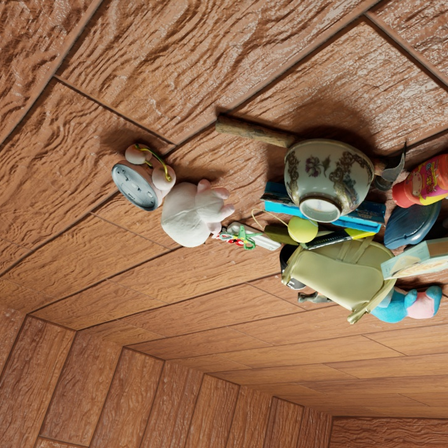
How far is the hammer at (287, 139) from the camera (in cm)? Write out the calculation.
Edge pixels: (216, 129), (404, 159)
Real size parallel to the image plane ≈ 32.9 cm
Size in the image = √((404 − 216)² + (159 − 129)²) = 190 px
Focal length ≈ 570 px
Depth = focal length × real size / size in the image = 570 × 32.9 / 190 = 98.7 cm
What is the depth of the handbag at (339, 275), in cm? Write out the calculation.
Edge pixels: (297, 248), (384, 299)
Real size parallel to the image plane ≈ 22.5 cm
Size in the image = √((384 − 297)² + (299 − 248)²) = 101 px
Depth = focal length × real size / size in the image = 570 × 22.5 / 101 = 127.0 cm
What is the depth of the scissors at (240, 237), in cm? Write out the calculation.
Edge pixels: (222, 230), (256, 245)
Real size parallel to the image plane ≈ 8.8 cm
Size in the image = √((256 − 222)² + (245 − 230)²) = 37 px
Depth = focal length × real size / size in the image = 570 × 8.8 / 37 = 135.6 cm
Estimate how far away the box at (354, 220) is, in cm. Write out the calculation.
Edge pixels: (262, 194), (384, 220)
Real size parallel to the image plane ≈ 24.6 cm
Size in the image = √((384 − 262)² + (220 − 194)²) = 125 px
Depth = focal length × real size / size in the image = 570 × 24.6 / 125 = 112.2 cm
